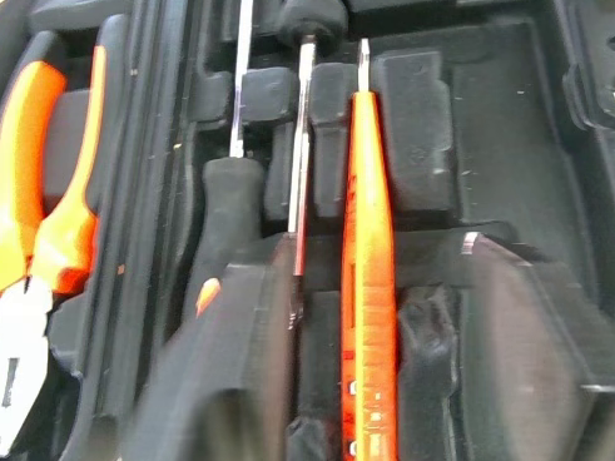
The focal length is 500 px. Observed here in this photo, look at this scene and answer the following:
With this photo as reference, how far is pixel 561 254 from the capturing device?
12.4 cm

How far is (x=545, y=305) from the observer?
0.359 feet

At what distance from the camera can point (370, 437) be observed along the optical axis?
117mm

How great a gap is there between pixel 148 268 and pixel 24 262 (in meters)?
0.048

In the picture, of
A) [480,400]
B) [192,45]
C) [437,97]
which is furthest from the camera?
[192,45]

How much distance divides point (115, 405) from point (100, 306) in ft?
0.094

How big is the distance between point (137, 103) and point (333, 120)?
0.212 ft

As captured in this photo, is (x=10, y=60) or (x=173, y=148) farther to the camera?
(x=10, y=60)

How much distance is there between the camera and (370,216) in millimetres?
130

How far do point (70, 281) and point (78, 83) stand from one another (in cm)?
8.2

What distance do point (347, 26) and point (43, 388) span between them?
14.8 cm

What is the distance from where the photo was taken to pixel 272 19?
6.73 inches

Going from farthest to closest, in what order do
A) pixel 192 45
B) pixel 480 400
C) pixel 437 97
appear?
pixel 192 45 → pixel 437 97 → pixel 480 400

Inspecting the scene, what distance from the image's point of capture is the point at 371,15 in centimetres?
15.9

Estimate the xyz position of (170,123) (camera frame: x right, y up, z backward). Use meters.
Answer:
(-0.043, 0.034, -0.159)

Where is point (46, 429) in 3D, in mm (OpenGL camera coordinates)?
(-80, -61, -158)

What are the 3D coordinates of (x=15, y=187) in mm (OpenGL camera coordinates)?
(-98, 15, -172)

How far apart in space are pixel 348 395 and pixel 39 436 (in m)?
0.101

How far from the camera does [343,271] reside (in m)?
0.138

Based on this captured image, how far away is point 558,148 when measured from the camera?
13.3cm

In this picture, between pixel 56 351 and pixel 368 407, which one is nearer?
pixel 368 407

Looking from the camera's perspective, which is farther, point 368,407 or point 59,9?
point 59,9

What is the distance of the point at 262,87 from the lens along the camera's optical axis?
0.158m
